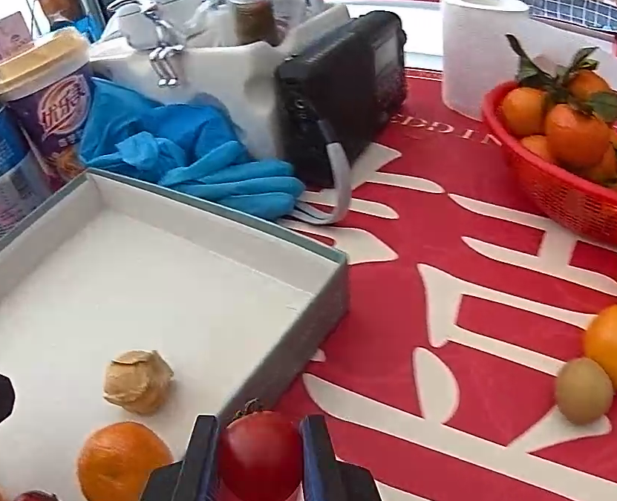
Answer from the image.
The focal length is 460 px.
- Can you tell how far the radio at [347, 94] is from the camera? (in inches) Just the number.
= 11
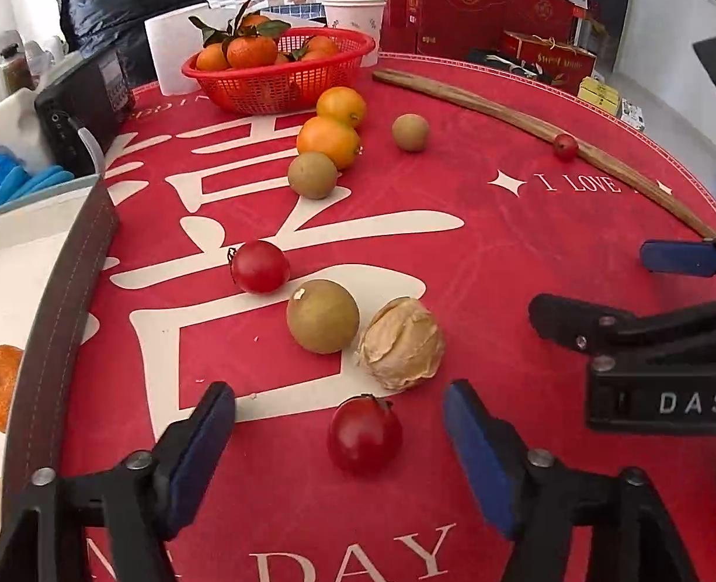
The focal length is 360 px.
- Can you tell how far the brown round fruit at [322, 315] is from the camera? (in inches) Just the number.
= 5
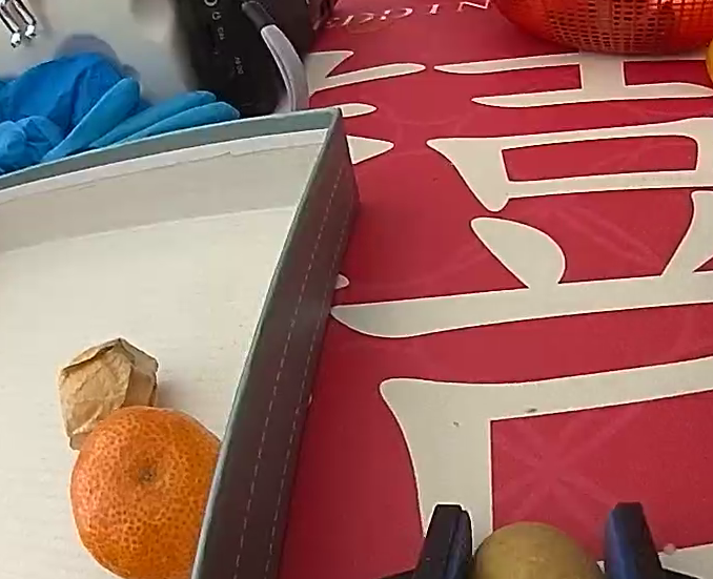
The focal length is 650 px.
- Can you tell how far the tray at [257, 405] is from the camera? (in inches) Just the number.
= 5
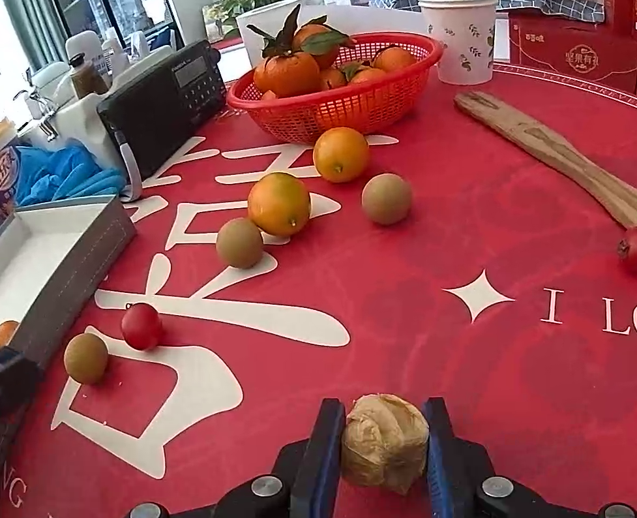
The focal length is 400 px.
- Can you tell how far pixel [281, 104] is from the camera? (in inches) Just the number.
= 9
